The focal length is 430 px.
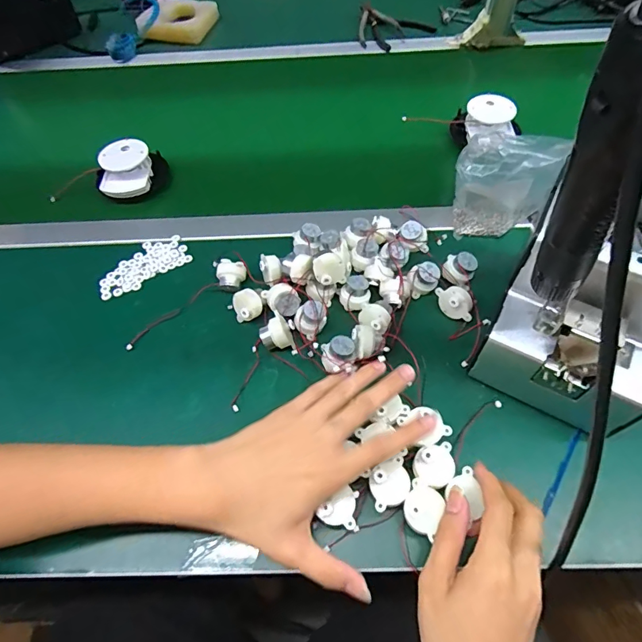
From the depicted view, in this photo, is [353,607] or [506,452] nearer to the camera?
[506,452]

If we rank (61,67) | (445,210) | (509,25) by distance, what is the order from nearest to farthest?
(445,210) → (509,25) → (61,67)

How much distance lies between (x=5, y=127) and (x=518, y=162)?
39.77 inches

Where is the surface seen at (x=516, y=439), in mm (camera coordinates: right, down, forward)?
(181, 108, 409)

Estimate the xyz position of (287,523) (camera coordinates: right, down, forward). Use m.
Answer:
(-0.024, 0.146, 0.326)

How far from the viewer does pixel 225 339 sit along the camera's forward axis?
0.463 meters

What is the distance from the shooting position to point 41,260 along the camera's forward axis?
1.743 ft

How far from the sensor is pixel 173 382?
1.456 ft

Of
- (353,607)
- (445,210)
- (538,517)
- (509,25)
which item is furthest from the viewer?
(509,25)

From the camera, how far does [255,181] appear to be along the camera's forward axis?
2.194 feet

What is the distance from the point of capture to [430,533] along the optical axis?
1.120 ft

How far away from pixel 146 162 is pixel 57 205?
13.5 centimetres

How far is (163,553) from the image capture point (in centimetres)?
36.7

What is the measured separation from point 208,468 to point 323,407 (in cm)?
9.9

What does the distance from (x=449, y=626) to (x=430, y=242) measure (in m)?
0.367

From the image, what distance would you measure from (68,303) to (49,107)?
608 mm

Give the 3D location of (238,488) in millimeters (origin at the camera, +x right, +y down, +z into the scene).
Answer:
(-59, 118, 319)

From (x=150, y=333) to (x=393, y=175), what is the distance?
46.6 centimetres

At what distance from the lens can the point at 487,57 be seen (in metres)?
0.746

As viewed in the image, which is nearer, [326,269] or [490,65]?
[326,269]

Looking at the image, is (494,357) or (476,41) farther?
(476,41)

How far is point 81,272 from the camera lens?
1.689 ft

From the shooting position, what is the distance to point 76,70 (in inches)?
31.13
